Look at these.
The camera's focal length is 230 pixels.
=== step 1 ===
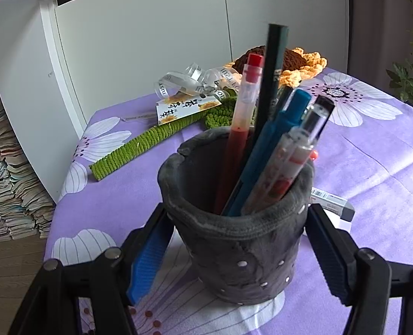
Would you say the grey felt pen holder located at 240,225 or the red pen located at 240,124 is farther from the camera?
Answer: the red pen
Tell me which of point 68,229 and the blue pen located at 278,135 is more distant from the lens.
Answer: point 68,229
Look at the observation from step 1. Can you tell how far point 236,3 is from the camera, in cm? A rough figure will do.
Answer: 58 cm
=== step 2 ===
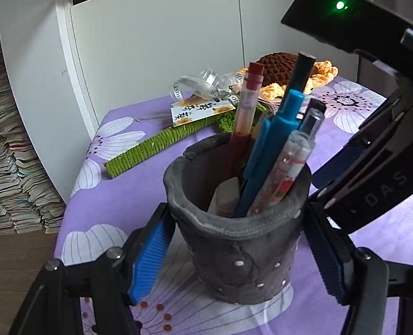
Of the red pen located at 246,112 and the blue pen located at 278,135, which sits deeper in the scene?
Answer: the red pen
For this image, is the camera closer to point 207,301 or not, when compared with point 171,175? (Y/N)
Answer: N
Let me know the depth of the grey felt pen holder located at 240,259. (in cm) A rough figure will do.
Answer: 9 cm
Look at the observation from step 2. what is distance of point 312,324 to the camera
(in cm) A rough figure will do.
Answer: 12 cm
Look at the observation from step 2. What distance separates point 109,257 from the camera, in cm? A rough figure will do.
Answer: 8 cm
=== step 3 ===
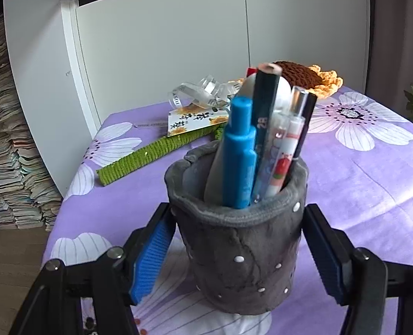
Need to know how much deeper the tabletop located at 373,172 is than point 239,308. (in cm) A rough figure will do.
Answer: 10 cm
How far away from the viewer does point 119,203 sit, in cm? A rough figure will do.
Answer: 25 cm
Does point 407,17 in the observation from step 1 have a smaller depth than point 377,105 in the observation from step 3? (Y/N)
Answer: N
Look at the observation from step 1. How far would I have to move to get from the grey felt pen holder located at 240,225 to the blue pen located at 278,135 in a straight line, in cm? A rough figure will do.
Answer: 3 cm
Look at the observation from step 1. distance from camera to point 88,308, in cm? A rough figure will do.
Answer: 14 cm
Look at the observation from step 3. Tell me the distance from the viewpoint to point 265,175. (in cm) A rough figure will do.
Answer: 9 cm
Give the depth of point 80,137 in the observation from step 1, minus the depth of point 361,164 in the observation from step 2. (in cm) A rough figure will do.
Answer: 55 cm
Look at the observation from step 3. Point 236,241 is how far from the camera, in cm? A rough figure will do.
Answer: 8 cm
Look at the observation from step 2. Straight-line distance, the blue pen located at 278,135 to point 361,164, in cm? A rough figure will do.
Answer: 6 cm
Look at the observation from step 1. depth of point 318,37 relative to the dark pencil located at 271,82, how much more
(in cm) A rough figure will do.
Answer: 62 cm
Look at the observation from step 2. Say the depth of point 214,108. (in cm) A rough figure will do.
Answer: 33 cm
